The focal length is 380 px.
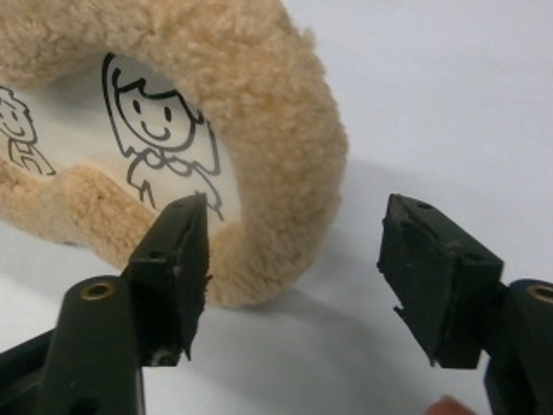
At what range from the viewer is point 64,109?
0.463ft

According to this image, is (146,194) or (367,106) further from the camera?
(367,106)

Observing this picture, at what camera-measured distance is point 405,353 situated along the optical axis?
14.3cm

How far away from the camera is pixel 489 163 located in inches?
7.51

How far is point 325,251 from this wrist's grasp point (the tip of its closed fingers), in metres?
0.06

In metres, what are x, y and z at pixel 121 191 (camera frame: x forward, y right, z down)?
(0.154, -0.065, -0.007)

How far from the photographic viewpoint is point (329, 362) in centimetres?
14.4

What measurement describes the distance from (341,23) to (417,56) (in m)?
0.07

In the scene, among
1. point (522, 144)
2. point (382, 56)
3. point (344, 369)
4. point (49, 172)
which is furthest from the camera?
point (382, 56)

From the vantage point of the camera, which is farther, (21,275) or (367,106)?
(367,106)

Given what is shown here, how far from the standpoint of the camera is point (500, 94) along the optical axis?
218 millimetres

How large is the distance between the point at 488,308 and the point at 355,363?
82 millimetres

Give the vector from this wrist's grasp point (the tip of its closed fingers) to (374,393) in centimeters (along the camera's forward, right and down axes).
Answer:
(2.4, 3.2, 6.1)

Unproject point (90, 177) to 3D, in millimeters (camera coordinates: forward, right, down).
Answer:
(153, -77, -13)

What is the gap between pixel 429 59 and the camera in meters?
0.24

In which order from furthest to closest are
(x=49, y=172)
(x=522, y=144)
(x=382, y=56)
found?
(x=382, y=56), (x=522, y=144), (x=49, y=172)

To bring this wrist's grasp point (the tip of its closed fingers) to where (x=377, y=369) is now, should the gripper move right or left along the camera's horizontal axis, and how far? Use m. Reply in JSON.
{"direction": "right", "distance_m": 0.034}

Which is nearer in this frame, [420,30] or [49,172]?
[49,172]

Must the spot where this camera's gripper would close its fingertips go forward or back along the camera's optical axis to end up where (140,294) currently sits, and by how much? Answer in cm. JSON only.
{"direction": "back", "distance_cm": 4.0}

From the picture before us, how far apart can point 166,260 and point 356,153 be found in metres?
0.15

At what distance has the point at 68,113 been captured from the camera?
142mm

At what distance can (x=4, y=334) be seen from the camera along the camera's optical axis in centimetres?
16.1

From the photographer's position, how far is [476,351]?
0.244 ft

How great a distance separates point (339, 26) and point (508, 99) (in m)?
0.12

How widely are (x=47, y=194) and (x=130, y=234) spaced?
0.157ft

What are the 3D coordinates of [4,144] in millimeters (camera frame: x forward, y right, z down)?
(165, -125, -29)

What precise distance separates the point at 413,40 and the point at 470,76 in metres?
0.05
